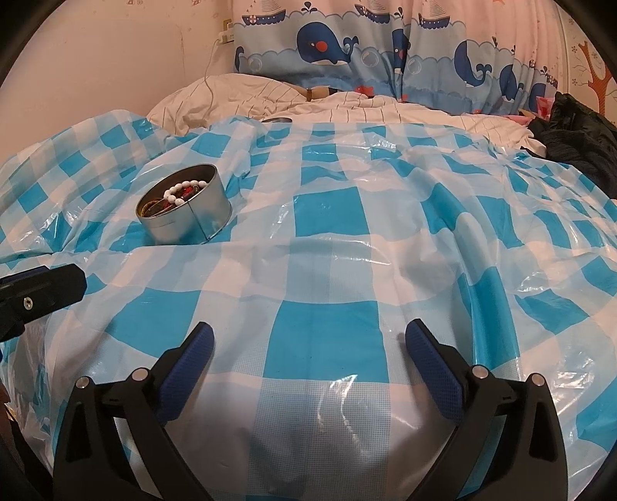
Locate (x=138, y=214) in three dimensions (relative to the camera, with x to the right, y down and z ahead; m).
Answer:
(-0.171, -0.044, 0.191)

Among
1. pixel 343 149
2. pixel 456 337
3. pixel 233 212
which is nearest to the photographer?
pixel 456 337

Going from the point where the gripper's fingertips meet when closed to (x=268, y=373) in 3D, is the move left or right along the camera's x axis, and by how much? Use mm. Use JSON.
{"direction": "left", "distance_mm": 20}

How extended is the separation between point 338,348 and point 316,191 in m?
0.143

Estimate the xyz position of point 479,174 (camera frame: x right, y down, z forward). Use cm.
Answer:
(20.1, -9.9, 21.6)

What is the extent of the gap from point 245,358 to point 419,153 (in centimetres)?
30.9

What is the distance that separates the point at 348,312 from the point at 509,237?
0.582ft

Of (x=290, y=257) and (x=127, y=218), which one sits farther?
(x=127, y=218)

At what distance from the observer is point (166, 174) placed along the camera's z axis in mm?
294

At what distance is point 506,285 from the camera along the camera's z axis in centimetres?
13.4

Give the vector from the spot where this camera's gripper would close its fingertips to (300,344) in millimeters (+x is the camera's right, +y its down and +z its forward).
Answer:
(-5, 6, -18)

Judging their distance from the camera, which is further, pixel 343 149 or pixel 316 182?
pixel 343 149

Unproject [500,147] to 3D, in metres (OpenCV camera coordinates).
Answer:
(0.574, -0.333, 0.482)

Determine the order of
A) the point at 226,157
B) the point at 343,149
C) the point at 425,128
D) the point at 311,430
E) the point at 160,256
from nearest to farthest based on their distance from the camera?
the point at 311,430 → the point at 160,256 → the point at 226,157 → the point at 343,149 → the point at 425,128

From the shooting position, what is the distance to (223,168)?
0.979ft

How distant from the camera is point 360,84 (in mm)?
802

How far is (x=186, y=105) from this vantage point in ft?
1.965

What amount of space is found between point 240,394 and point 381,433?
63mm

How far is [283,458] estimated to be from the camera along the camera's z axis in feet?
0.223

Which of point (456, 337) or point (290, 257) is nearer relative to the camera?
point (456, 337)

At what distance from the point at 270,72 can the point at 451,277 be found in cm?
113.5

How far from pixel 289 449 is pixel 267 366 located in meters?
0.041

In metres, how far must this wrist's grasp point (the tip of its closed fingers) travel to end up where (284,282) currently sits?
0.035

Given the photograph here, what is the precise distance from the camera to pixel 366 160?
334 millimetres

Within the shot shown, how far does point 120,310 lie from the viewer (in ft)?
0.424

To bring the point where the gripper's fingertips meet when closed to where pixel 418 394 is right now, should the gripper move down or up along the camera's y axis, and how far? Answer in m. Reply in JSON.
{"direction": "down", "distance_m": 0.023}

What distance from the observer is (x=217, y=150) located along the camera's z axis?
1.122ft
